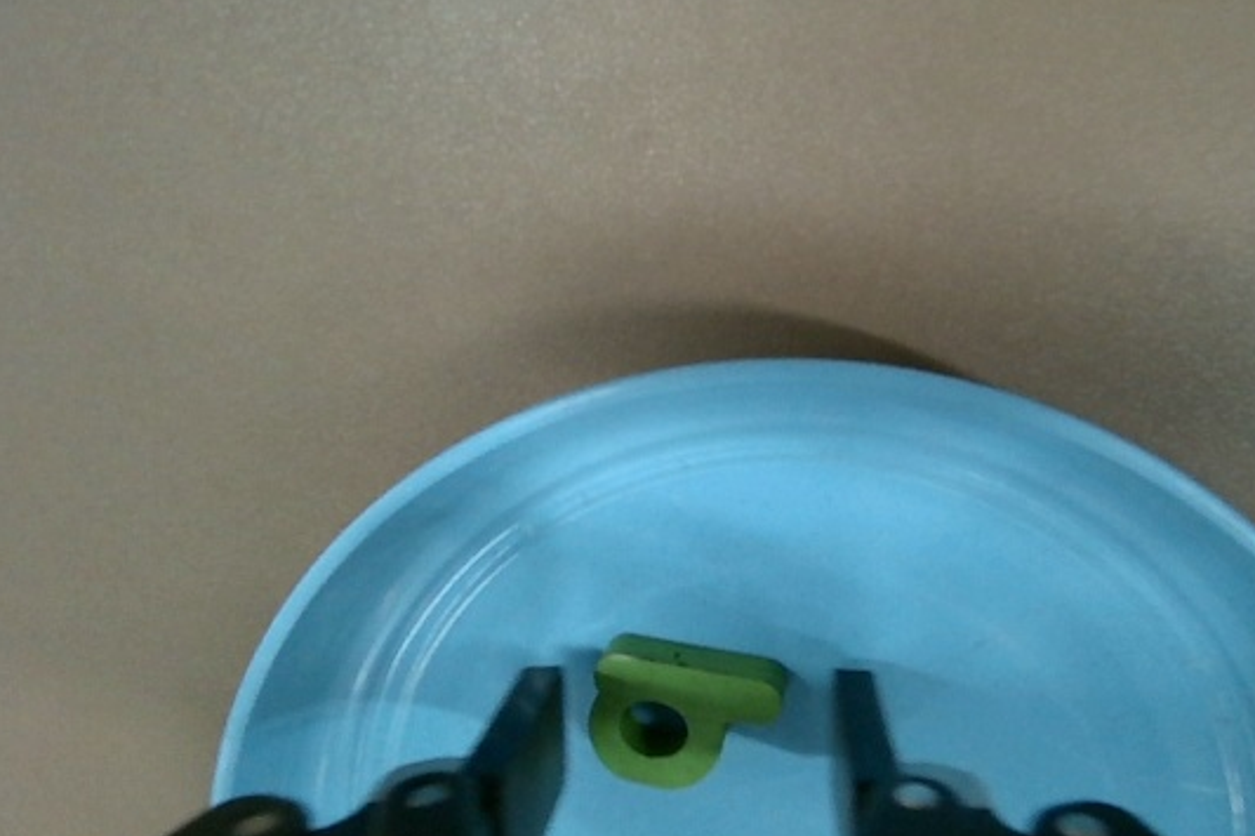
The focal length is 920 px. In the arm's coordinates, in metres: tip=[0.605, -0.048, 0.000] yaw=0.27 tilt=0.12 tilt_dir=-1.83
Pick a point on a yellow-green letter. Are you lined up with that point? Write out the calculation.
Yellow-green letter: pixel (679, 707)
Going straight down, the gripper lands at: (694, 750)
Error right in the image: about -0.002 m
Error up in the image: about 0.013 m
Image right, in the arm's axes = (cos(yaw), sin(yaw)) = (cos(0.27), sin(0.27)) = (0.964, 0.267)
Image up, in the arm's axes = (-sin(yaw), cos(yaw)) = (-0.267, 0.964)
Move = error right * image right + error up * image up = -0.002 * (0.964, 0.267) + 0.013 * (-0.267, 0.964) = (-0.005, 0.012) m
Goal = tip + move = (0.605, -0.048) + (-0.005, 0.012) = (0.600, -0.036) m
Length of the move = sqrt((-0.005)^2 + 0.012^2) = 0.013 m
Lined up (within 0.02 m)? 0.013 < 0.02, so yes
